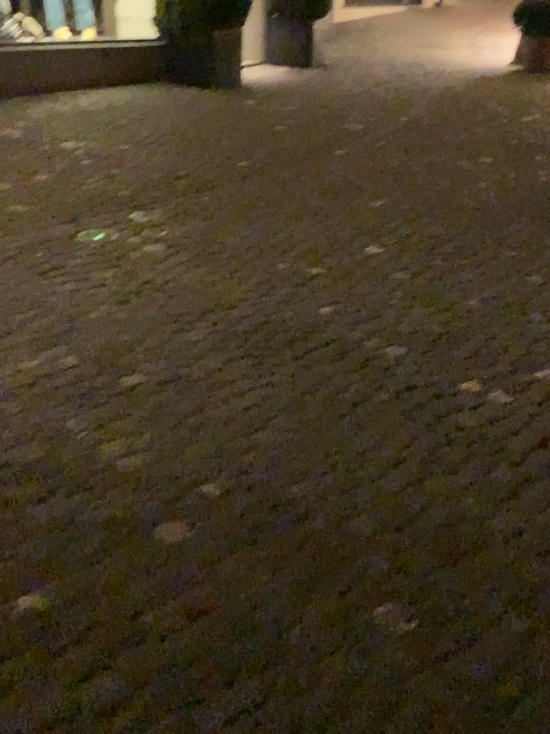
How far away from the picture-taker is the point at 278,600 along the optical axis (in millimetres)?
2182

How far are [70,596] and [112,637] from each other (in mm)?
173

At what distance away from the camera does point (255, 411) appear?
3.09 m

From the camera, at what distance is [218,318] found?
3834mm

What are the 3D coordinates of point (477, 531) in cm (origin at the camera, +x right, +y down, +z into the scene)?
(51, 41, 248)

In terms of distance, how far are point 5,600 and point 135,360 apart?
1.38m

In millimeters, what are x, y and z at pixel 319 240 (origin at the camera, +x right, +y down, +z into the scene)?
(219, -617, 4748)

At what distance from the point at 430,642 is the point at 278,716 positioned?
0.39 meters

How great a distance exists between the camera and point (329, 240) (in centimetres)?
475

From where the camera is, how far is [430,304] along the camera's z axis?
4110 mm

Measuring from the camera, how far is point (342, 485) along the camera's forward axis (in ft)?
8.77

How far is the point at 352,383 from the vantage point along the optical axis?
131 inches

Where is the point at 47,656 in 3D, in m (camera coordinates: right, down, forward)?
(-0.45, 0.57, 2.00)

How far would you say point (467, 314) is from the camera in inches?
160

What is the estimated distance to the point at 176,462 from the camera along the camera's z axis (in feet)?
9.03
